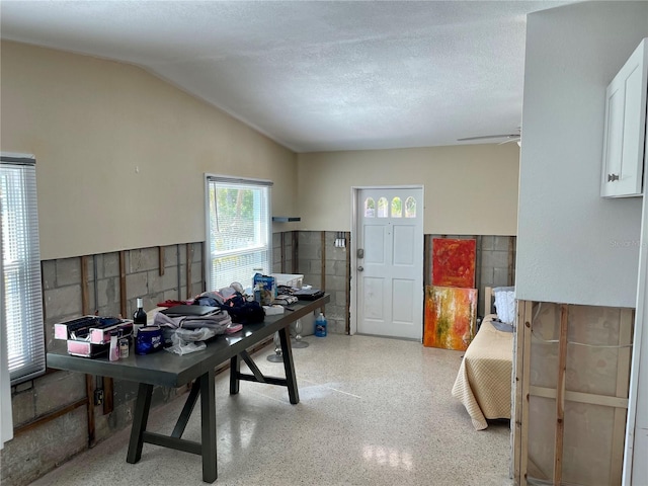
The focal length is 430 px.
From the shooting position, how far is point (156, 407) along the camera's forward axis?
137 inches

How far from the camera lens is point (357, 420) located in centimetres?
334

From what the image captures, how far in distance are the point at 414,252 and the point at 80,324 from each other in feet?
12.9

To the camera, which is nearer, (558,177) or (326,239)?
(558,177)

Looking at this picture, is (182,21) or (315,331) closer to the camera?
(182,21)

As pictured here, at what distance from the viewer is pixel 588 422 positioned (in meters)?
2.42

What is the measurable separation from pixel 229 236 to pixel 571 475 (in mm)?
3404

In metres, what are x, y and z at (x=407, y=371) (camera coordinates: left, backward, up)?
(-0.85, -4.40, -1.31)

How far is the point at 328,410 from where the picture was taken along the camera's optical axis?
3.51 meters

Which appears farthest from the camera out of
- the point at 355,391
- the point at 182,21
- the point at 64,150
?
the point at 355,391

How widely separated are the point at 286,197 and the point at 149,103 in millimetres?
2430

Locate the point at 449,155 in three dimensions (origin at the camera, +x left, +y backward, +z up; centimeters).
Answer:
(-148, -509, 104)

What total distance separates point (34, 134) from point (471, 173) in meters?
4.23

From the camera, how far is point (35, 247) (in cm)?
250

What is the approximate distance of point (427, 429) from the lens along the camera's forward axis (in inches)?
126

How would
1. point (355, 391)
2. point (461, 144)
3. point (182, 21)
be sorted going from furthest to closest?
point (461, 144), point (355, 391), point (182, 21)

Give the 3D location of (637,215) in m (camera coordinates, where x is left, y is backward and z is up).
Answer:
(-1.59, -2.19, 0.14)

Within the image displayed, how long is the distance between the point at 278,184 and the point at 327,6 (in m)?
3.29

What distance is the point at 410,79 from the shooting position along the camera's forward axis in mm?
3125

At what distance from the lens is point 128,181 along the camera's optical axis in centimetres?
314

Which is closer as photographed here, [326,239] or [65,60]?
[65,60]

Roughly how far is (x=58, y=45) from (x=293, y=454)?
2.93 metres

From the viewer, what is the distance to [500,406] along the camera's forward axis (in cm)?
322
